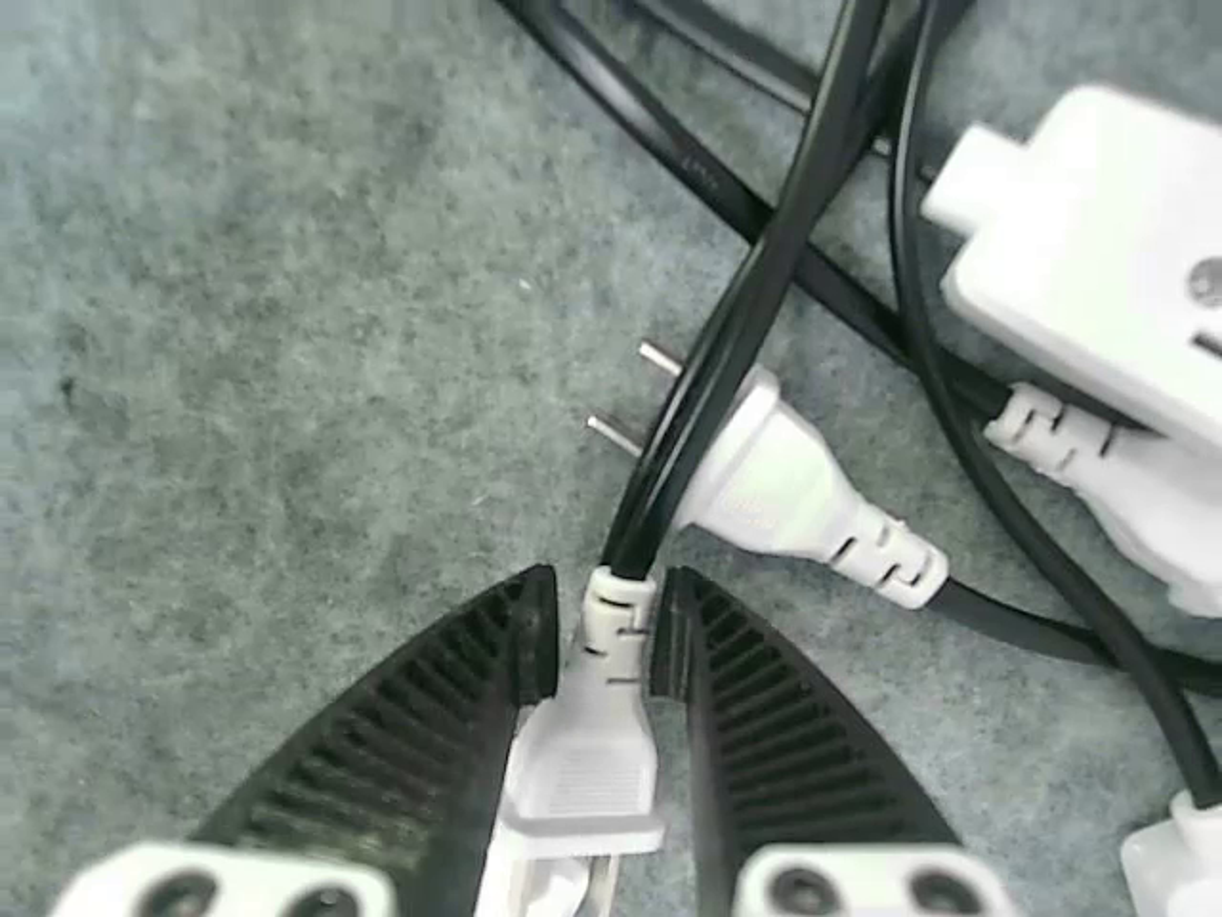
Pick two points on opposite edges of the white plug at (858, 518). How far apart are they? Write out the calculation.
True size ≈ 3.7 cm
Edge pixels: (713, 445), (945, 562)
Apparent size = √((945 − 713)² + (562 − 445)²) = 260 px
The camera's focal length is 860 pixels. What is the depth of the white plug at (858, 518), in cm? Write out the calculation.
Distance from the camera = focal length × true size ÷ apparent size = 860 × 3.7 ÷ 260 = 12.2 cm
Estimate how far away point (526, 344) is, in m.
0.13
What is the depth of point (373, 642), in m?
0.14
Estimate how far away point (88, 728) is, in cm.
14.5
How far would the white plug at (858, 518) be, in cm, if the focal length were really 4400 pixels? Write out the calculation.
Distance from the camera = focal length × true size ÷ apparent size = 4400 × 3.7 ÷ 260 = 62.6 cm
